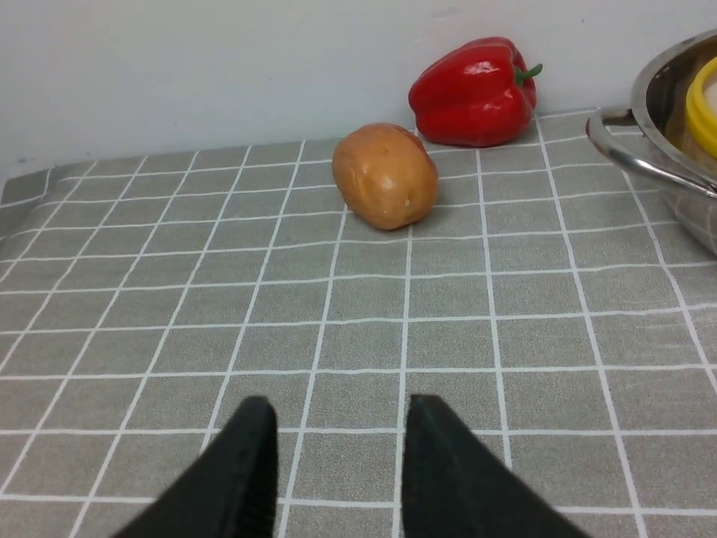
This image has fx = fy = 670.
1. Does pixel (713, 441) or pixel (252, 197) sit farther from the camera? Reply in plain English.
Pixel (252, 197).
2. What is the distance between the camera and pixel (477, 101)? (in mm) A rough figure will do. Reply in plain English.
The depth is 488 mm.
3. Quick one: pixel (703, 112) nearer the lens than pixel (225, 492)? (yes/no)
No.
4. Pixel (178, 384) is how far from the camera? (in mm) A rough figure will do. Reply in plain English.
About 353 mm.
5. How far is pixel (154, 146) from me, looking through this camera? (in mm) A rough figure will do. Reply in plain English.
Depth: 591 mm.
